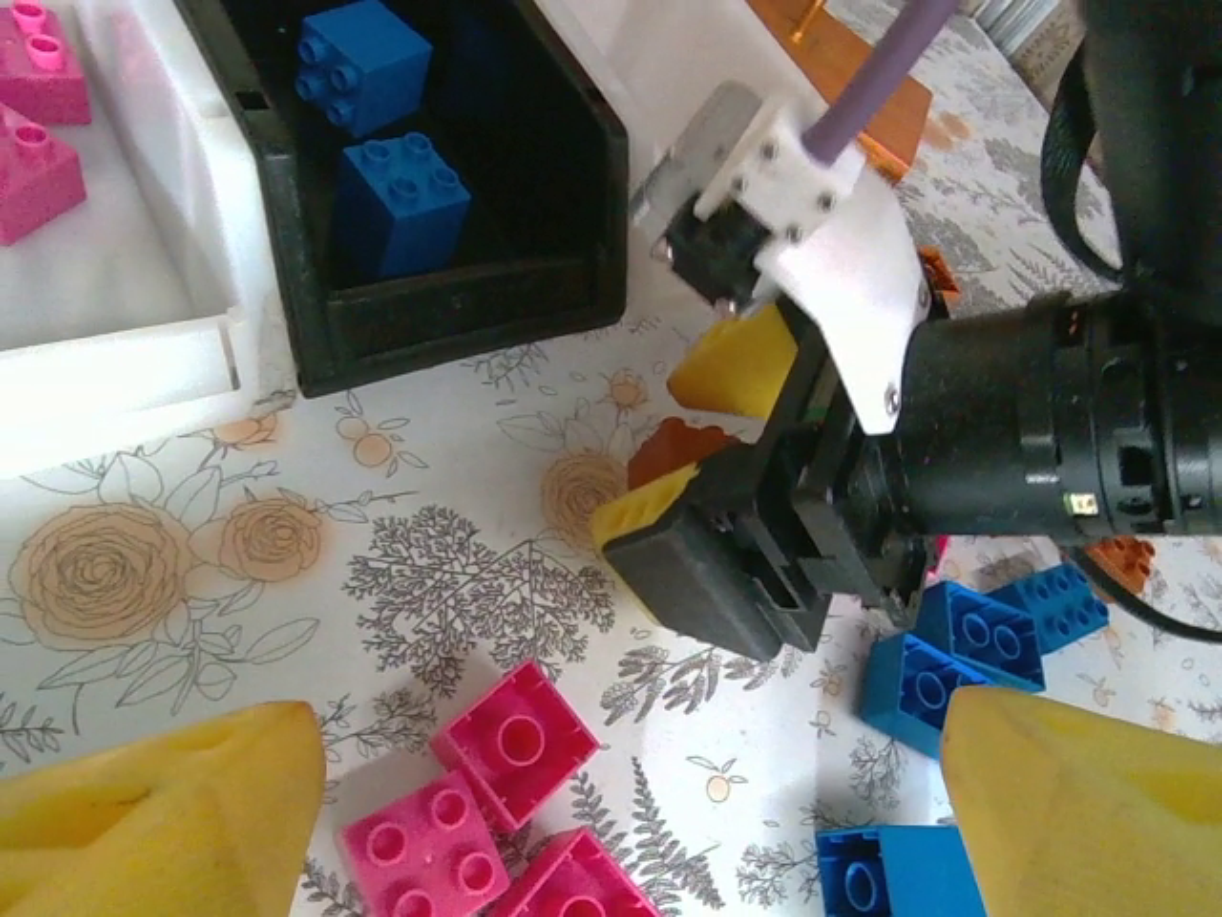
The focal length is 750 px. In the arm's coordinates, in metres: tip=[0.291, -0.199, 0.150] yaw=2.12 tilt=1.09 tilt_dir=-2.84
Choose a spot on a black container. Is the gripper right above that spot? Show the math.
Black container: at (516, 115)
Where the gripper would land: (439, 836)
Gap right in the image ~ -0.008 m (measured parallel to the ground, though from here the point appears right of the landing spot)
Gap up in the image ~ 0.238 m
Image right, in the arm's axes = (cos(yaw), sin(yaw)) = (cos(2.12), sin(2.12)) = (-0.522, 0.853)
Image up, in the arm's axes = (-sin(yaw), cos(yaw)) = (-0.853, -0.522)
Move = gap right * image right + gap up * image up = -0.008 * (-0.522, 0.853) + 0.238 * (-0.853, -0.522) = (-0.199, -0.131) m
New position = tip + move = (0.291, -0.199) + (-0.199, -0.131) = (0.092, -0.330) m
Length of the move = sqrt((-0.199)**2 + (-0.131)**2) = 0.238 m
Lined up (within 0.02 m)? 0.238 >= 0.02, so no
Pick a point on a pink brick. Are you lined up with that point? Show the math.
Pink brick: at (520, 744)
Where the gripper would land: (439, 836)
Gap right in the image ~ 0.020 m
Gap up in the image ~ 0.023 m
Image right, in the arm's axes = (cos(yaw), sin(yaw)) = (cos(2.12), sin(2.12)) = (-0.522, 0.853)
Image up, in the arm's axes = (-sin(yaw), cos(yaw)) = (-0.853, -0.522)
Move = gap right * image right + gap up * image up = 0.020 * (-0.522, 0.853) + 0.023 * (-0.853, -0.522) = (-0.030, 0.005) m
New position = tip + move = (0.291, -0.199) + (-0.030, 0.005) = (0.261, -0.194) m
Length of the move = sqrt((-0.030)**2 + 0.005**2) = 0.030 m
Lined up (within 0.02 m)? 0.030 >= 0.02, so no
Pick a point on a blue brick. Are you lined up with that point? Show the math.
Blue brick: at (363, 71)
Where the gripper would land: (439, 836)
Gap right in the image ~ -0.064 m
Gap up in the image ~ 0.251 m
Image right, in the arm's axes = (cos(yaw), sin(yaw)) = (cos(2.12), sin(2.12)) = (-0.522, 0.853)
Image up, in the arm's axes = (-sin(yaw), cos(yaw)) = (-0.853, -0.522)
Move = gap right * image right + gap up * image up = -0.064 * (-0.522, 0.853) + 0.251 * (-0.853, -0.522) = (-0.181, -0.186) m
New position = tip + move = (0.291, -0.199) + (-0.181, -0.186) = (0.110, -0.385) m
Length of the move = sqrt((-0.181)**2 + (-0.186)**2) = 0.260 m
Lined up (within 0.02 m)? 0.260 >= 0.02, so no
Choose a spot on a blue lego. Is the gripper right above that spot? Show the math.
Blue lego: at (401, 201)
Where the gripper would land: (439, 836)
Gap right in the image ~ -0.041 m
Gap up in the image ~ 0.181 m
Image right, in the arm's axes = (cos(yaw), sin(yaw)) = (cos(2.12), sin(2.12)) = (-0.522, 0.853)
Image up, in the arm's axes = (-sin(yaw), cos(yaw)) = (-0.853, -0.522)
Move = gap right * image right + gap up * image up = -0.041 * (-0.522, 0.853) + 0.181 * (-0.853, -0.522) = (-0.133, -0.129) m
New position = tip + move = (0.291, -0.199) + (-0.133, -0.129) = (0.158, -0.328) m
Length of the move = sqrt((-0.133)**2 + (-0.129)**2) = 0.185 m
Lined up (within 0.02 m)? 0.185 >= 0.02, so no
